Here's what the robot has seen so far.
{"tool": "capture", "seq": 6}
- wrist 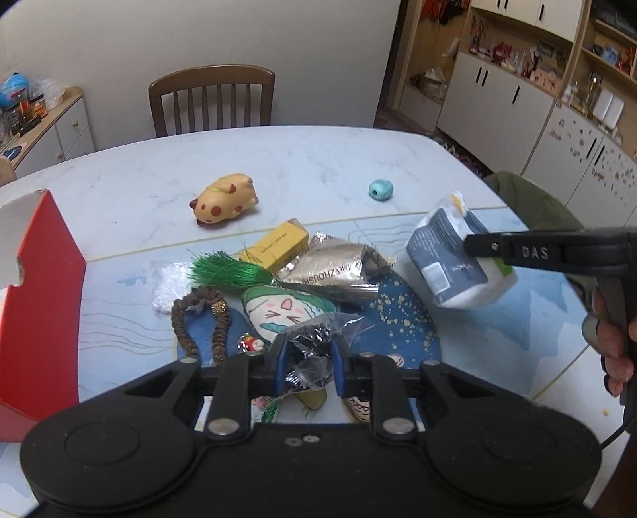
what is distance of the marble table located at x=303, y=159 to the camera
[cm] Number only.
44.8
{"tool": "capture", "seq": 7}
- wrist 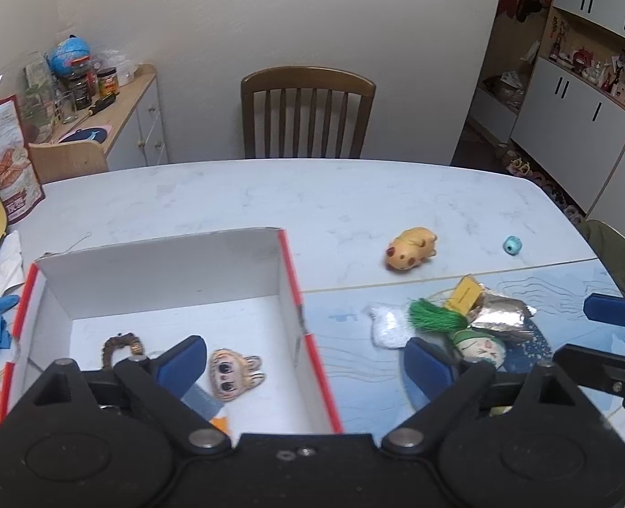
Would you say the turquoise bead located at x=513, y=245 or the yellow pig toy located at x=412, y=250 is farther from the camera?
turquoise bead
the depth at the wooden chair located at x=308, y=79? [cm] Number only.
99.3
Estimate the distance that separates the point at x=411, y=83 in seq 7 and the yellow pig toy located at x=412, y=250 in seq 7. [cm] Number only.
102.3
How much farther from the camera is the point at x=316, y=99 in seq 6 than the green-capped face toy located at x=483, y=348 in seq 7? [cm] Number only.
78.3
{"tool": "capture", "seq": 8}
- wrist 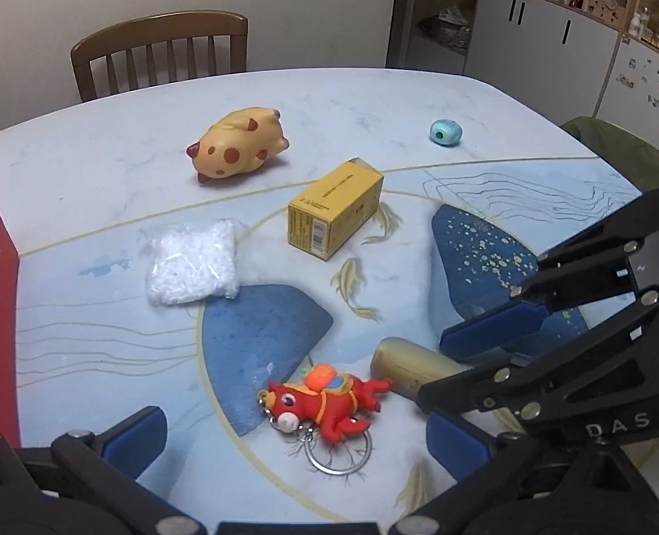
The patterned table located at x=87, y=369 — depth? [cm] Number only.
17.5
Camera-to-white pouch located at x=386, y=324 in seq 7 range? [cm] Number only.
36.8
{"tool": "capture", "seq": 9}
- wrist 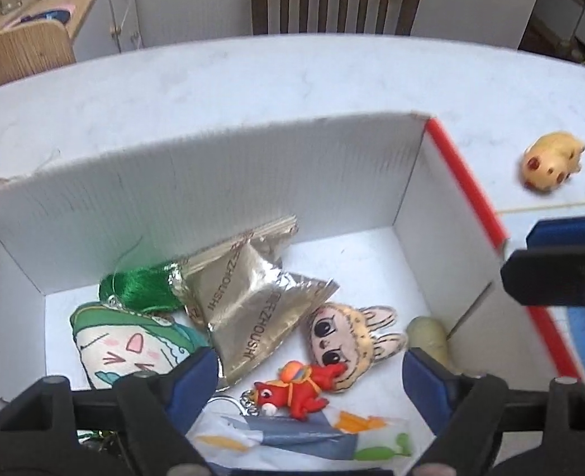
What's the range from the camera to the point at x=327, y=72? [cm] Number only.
43.5
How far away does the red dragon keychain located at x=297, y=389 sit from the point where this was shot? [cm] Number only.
21.2
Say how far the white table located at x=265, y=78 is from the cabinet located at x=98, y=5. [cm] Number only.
40.5
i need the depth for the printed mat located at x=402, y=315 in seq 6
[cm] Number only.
28.0
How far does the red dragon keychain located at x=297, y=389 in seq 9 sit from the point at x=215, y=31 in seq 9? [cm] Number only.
109.0
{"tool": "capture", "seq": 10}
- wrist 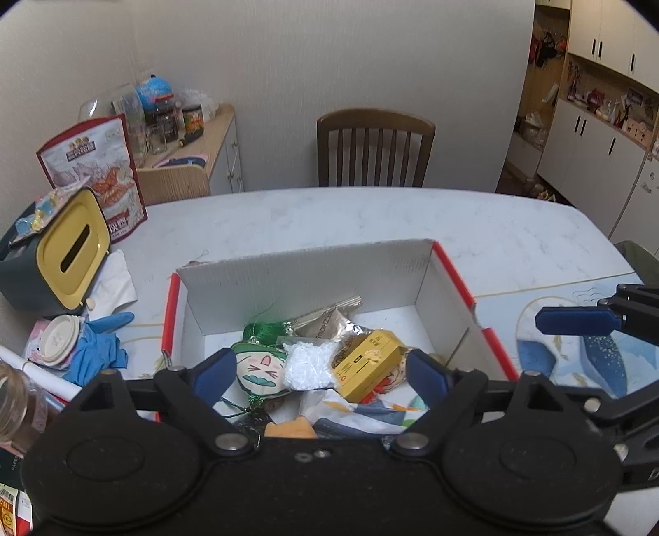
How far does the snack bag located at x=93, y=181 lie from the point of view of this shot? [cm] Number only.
38.5
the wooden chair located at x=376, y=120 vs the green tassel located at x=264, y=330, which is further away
wooden chair
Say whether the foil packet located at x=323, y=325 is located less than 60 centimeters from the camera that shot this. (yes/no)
yes
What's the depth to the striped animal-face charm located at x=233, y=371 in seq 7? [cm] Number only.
29.8
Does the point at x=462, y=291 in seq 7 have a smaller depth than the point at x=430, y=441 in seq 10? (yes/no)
no
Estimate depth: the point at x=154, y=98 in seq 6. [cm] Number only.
76.7
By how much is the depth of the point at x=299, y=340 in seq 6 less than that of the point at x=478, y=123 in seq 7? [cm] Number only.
256.0
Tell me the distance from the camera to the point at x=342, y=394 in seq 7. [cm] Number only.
32.4
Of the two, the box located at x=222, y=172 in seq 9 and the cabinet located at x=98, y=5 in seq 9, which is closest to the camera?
box
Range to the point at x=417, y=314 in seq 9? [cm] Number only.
26.8
